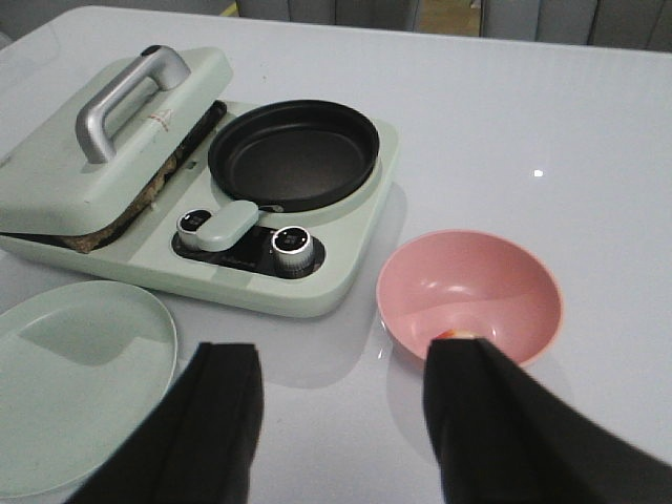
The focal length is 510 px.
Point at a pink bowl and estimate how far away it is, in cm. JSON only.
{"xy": [473, 282], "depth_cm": 43.0}
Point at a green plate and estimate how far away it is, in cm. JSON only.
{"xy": [89, 347], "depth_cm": 43.5}
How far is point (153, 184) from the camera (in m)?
0.474
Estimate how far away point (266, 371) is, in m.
0.414
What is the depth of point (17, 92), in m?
0.779
